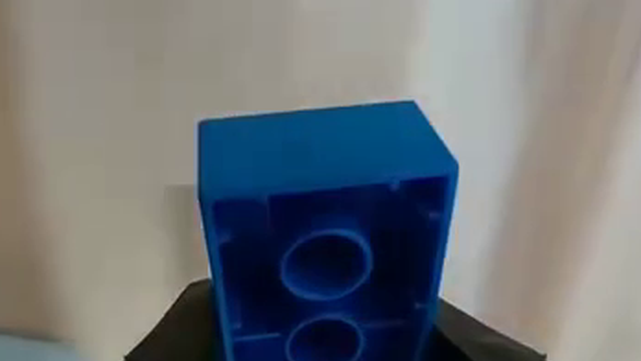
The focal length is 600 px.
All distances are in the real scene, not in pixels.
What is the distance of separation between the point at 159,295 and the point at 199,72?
0.332ft

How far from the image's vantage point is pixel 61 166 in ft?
0.732

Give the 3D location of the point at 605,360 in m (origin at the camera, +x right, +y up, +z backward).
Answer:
(0.128, -0.082, -0.279)

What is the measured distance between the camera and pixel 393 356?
0.089 metres

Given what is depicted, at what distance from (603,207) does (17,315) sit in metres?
0.251

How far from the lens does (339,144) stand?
0.078 meters

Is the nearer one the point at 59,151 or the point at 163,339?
the point at 163,339

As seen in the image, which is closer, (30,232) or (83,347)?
(30,232)

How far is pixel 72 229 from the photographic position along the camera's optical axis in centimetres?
23.6

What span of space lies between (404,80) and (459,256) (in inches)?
3.14

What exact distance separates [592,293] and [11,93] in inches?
9.65

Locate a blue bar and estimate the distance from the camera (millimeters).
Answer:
(319, 291), 78 millimeters

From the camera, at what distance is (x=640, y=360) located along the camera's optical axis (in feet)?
0.917

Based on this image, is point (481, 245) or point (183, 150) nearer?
point (183, 150)

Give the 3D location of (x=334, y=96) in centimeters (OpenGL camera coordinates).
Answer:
(0.4, 3.0, -21.7)

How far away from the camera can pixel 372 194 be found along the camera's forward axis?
73 millimetres

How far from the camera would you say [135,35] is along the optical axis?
0.665 feet

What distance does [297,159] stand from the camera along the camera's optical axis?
7.6 centimetres
